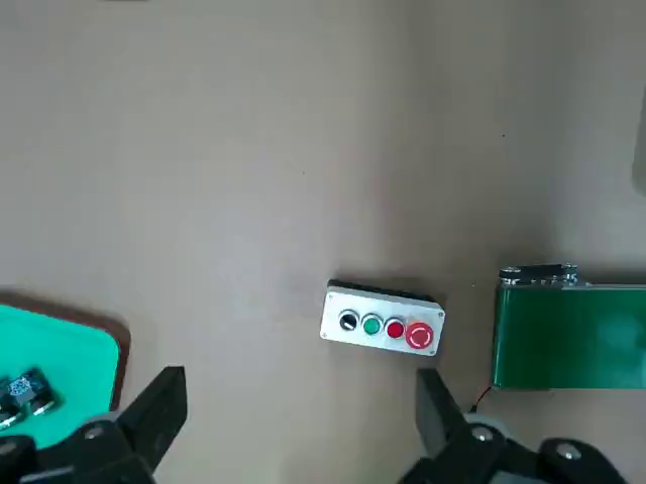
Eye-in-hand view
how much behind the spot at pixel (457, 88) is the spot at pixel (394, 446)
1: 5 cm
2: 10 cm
2: 10 cm
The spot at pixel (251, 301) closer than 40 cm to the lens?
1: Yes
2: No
2: No
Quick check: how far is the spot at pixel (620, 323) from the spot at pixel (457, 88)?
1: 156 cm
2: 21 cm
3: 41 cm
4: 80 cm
3: 41 cm
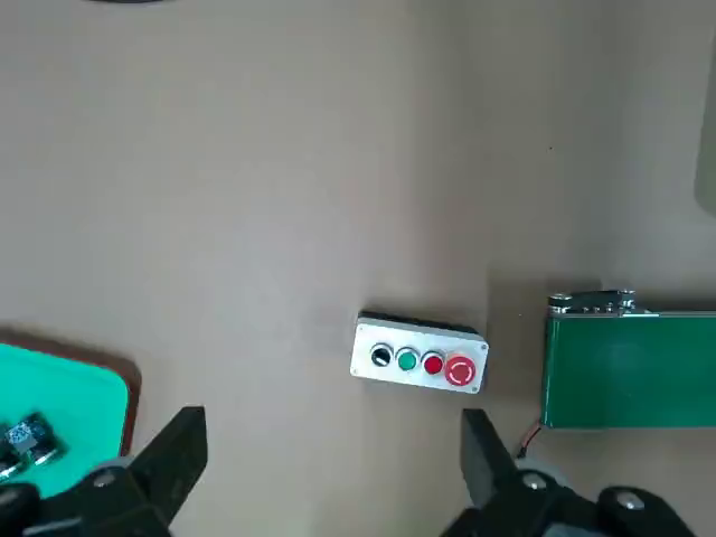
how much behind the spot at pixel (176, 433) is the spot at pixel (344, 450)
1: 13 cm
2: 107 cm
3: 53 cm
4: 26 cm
3: 53 cm
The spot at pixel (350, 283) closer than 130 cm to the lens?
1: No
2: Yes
2: Yes
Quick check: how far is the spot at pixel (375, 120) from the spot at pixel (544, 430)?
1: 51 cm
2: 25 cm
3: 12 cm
1: 51 cm
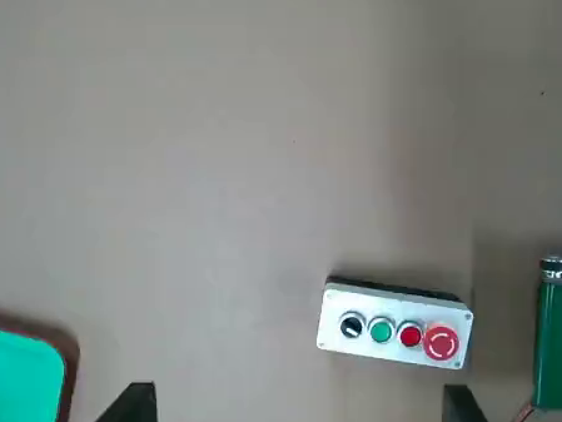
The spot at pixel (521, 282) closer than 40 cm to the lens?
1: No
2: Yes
1: No
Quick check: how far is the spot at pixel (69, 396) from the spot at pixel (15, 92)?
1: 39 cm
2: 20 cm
1: 39 cm
